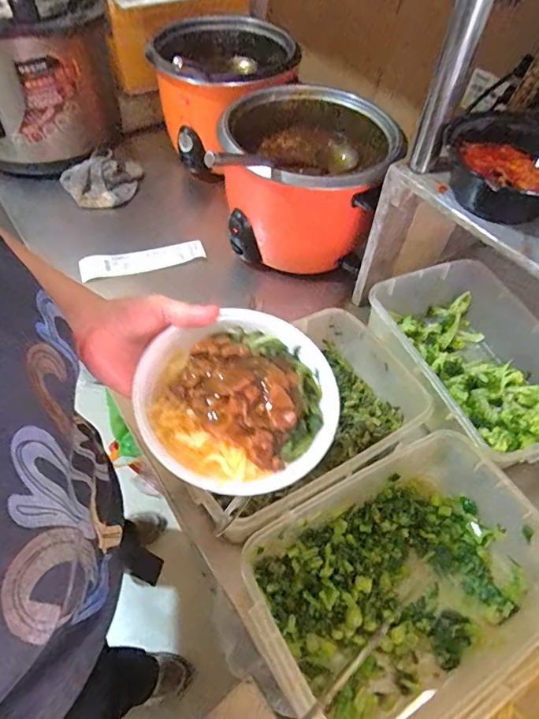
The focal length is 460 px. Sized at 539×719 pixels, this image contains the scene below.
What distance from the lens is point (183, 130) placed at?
0.88m

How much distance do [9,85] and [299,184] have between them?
0.56m

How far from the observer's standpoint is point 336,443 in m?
0.60

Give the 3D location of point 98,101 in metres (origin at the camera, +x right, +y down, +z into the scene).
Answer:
(-0.330, -0.499, 0.883)

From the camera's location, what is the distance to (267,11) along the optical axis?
43.32 inches

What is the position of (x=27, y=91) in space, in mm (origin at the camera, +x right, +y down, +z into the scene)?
(-421, -466, 796)

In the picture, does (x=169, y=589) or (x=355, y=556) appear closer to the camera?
(x=355, y=556)

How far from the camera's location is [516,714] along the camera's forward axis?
17.58 inches

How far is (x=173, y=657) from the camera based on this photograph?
3.422ft

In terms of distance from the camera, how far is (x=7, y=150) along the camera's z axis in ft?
2.82

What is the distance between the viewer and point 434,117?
557 mm

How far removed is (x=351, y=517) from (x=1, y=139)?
892mm

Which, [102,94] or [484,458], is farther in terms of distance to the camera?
[102,94]

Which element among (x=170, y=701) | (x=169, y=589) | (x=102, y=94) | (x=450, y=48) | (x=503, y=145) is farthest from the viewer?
(x=169, y=589)

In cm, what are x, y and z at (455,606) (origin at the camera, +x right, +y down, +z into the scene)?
(20.5, 27.2, 50.3)

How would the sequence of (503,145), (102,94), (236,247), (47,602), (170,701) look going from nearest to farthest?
1. (47,602)
2. (503,145)
3. (236,247)
4. (102,94)
5. (170,701)

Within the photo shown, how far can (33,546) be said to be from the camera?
238mm

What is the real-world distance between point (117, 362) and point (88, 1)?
768mm

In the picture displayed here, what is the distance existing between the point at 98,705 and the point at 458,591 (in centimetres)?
85.0

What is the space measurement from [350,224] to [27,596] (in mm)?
644

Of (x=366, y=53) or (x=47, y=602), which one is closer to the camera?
(x=47, y=602)

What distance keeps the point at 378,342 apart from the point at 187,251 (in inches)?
16.14

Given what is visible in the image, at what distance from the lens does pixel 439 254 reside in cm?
83.2
